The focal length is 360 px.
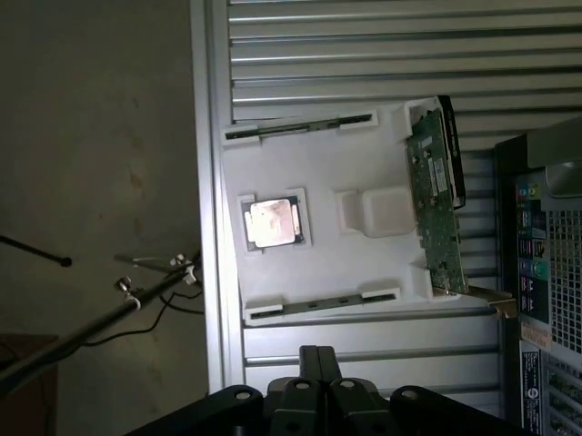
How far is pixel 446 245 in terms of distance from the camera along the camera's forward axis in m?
0.287

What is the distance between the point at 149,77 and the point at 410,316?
1201 mm

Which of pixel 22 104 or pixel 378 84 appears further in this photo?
pixel 22 104

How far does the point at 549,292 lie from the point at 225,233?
11.54 inches

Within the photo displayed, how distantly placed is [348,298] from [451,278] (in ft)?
0.313

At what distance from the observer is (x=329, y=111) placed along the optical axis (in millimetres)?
354

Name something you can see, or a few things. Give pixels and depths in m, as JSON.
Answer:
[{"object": "ribbed metal desk", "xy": [364, 55], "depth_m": 0.353}, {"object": "white parts holder", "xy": [318, 263], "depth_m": 0.346}]

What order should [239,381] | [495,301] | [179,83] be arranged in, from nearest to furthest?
[495,301]
[239,381]
[179,83]

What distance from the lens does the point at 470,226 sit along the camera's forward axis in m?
0.357

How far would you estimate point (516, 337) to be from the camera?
13.49 inches

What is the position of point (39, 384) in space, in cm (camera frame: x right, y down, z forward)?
(-82.7, 53.7, 116.7)

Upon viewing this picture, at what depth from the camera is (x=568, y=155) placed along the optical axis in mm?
256

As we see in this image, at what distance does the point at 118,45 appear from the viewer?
4.000ft

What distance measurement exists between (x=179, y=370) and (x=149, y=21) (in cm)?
120.8

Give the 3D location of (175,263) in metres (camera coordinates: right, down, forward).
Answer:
(-0.265, 0.097, 0.829)

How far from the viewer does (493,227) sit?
0.356m

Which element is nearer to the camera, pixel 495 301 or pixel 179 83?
pixel 495 301

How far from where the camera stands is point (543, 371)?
1.112ft
